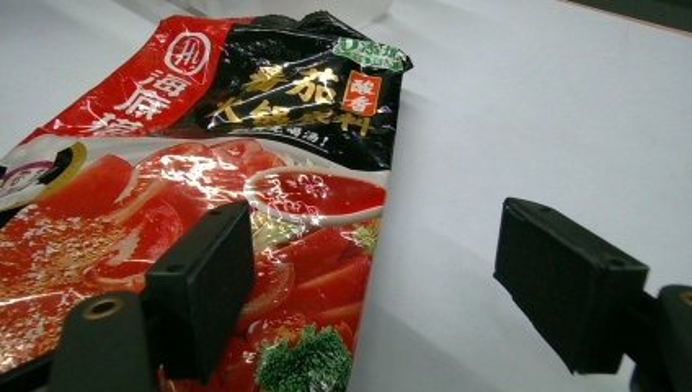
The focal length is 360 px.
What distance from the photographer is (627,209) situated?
176mm

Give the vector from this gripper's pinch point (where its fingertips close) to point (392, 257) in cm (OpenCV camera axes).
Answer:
(1.1, 1.9, 3.8)

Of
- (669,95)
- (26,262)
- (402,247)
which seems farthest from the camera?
(669,95)

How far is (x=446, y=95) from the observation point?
238 millimetres

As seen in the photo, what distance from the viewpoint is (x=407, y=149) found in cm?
19.9

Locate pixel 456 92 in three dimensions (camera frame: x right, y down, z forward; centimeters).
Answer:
(7.6, -7.1, 24.1)

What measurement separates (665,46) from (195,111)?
1.268 ft

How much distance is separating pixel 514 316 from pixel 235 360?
0.11 meters

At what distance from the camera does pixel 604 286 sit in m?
0.06

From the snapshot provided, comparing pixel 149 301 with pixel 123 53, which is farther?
pixel 123 53

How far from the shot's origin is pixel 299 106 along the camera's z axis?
16.9cm

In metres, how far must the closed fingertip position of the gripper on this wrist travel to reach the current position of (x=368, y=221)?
0.003

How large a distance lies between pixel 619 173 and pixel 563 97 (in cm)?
7.7

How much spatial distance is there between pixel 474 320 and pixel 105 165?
0.14m

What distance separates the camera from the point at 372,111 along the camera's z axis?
0.554 feet

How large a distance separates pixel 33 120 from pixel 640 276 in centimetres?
27.2

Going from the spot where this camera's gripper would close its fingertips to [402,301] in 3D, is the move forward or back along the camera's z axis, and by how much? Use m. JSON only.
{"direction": "forward", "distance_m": 0.025}

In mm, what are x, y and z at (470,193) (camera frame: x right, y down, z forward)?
(63, -1, 178)

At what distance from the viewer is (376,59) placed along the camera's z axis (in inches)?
7.57

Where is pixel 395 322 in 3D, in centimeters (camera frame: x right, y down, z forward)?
(1.9, 4.7, 13.1)

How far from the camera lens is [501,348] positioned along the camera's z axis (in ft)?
0.42

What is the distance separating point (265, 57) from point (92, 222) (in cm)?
12.7

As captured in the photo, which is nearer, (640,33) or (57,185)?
(57,185)

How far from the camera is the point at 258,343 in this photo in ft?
0.26

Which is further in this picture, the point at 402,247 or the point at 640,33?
the point at 640,33

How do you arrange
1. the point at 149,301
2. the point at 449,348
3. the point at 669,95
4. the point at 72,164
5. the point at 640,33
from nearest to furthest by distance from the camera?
the point at 149,301 → the point at 72,164 → the point at 449,348 → the point at 669,95 → the point at 640,33

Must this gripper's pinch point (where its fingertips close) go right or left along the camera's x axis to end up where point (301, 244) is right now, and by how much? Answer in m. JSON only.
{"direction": "left", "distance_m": 0.021}
